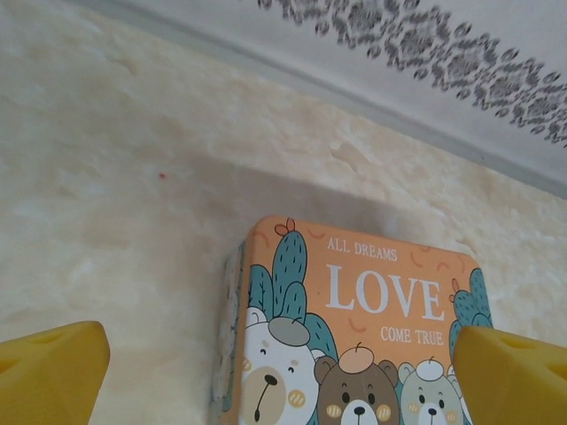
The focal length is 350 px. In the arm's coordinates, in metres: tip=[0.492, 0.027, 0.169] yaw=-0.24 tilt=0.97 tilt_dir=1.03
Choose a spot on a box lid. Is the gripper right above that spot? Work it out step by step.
Box lid: at (354, 319)
Spot straight below the gripper: (180, 365)
Gap right in the image ≈ 0.081 m
Gap up in the image ≈ 0.024 m
Image right, in the arm's axes = (cos(yaw), sin(yaw)) = (cos(-0.24), sin(-0.24)) = (0.971, -0.238)
Image up, in the arm's axes = (-sin(yaw), cos(yaw)) = (0.238, 0.971)
Move = gap right × image right + gap up × image up = 0.081 × (0.971, -0.238) + 0.024 × (0.238, 0.971) = (0.084, 0.004) m
Goal = tip + move = (0.492, 0.027) + (0.084, 0.004) = (0.576, 0.031) m
Distance to move = √(0.084² + 0.004²) = 0.084 m
Lined up (within 0.02 m)? 0.084 ≥ 0.02, so no
